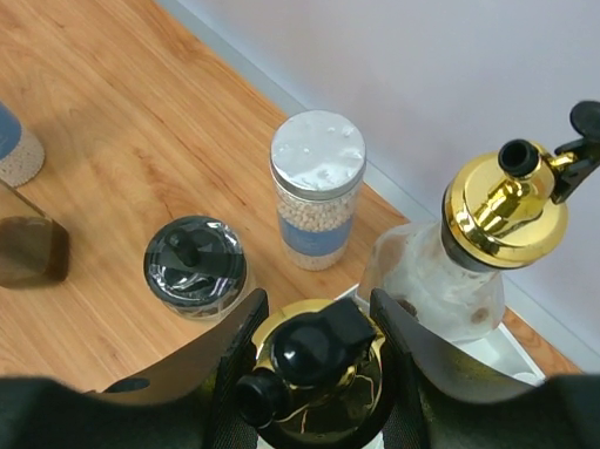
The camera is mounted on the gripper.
Compute the norm of the vector from the silver-lidded jar at pixel (x=317, y=144) to the bottle at pixel (x=505, y=215). Use a full sentence.
The Euclidean distance from the silver-lidded jar at pixel (x=317, y=144) to the bottle at pixel (x=505, y=215) measures 6.4 inches.
Determine whether the silver-lidded jar at pixel (x=317, y=144) is narrower than 3.2 inches. Reply YES or NO.
YES
Which one is closer up, the silver-lidded jar at pixel (x=317, y=144) or the bottle at pixel (x=505, y=215)? Use a full sentence.
In the depth comparison of the silver-lidded jar at pixel (x=317, y=144) and the bottle at pixel (x=505, y=215), the closer one is the bottle.
